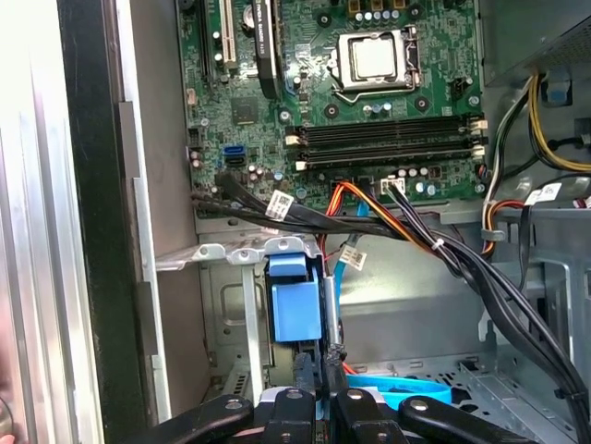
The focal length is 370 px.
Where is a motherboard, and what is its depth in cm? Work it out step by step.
Location: (312, 94)
Edges: (186, 104), (480, 104)
Apparent span = 480 - 186 = 294 px
Real span ≈ 24.5 cm
Depth = focal length * real span / apparent span = 370 * 24.5 / 294 = 30.8 cm
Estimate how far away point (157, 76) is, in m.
0.243
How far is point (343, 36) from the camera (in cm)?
29.8
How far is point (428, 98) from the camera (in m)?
0.303
